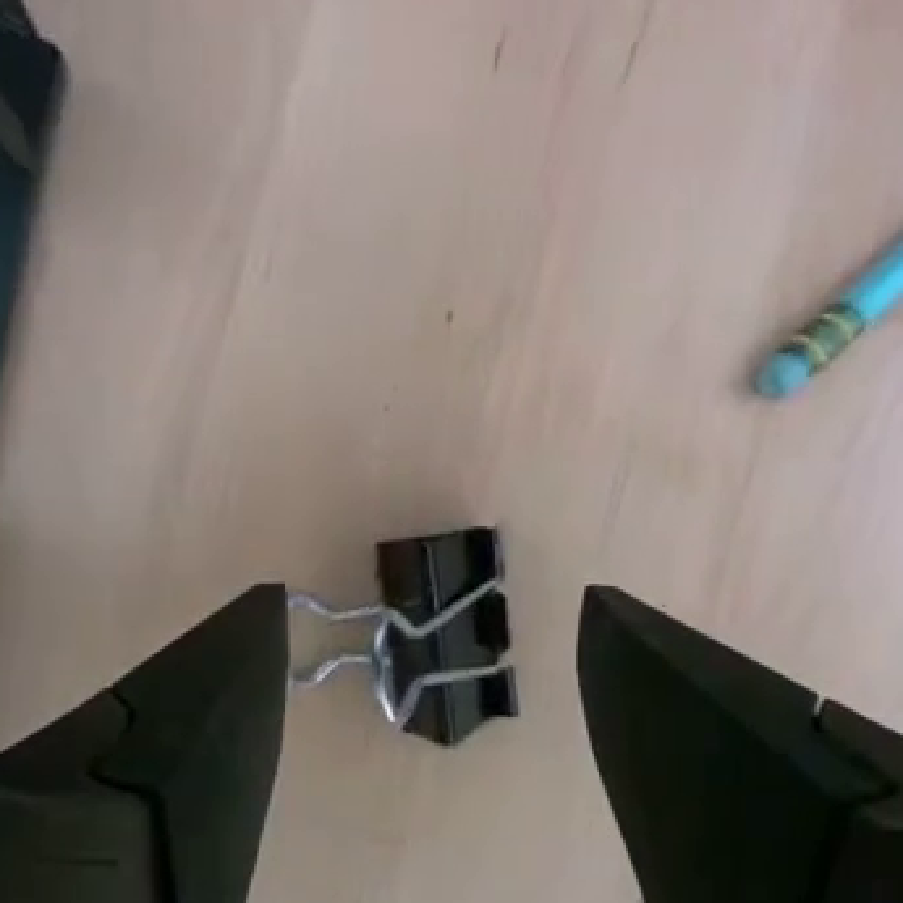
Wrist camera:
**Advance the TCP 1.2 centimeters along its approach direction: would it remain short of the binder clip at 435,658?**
Yes

